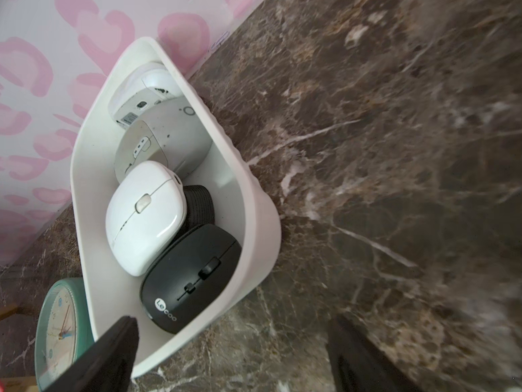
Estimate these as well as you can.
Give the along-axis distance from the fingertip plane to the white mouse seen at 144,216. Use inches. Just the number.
3.2

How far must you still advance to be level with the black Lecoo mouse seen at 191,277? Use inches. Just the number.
2.2

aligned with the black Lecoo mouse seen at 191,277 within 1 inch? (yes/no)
no

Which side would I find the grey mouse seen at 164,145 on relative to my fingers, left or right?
left

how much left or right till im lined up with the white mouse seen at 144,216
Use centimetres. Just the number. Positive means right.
-6.3

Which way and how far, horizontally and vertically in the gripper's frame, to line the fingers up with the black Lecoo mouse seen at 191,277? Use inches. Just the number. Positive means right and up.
[-1.1, -1.1]

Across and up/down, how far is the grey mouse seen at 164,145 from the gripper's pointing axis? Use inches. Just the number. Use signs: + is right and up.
[-2.2, 1.6]

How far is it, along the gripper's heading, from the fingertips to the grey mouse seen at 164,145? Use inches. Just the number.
5.1

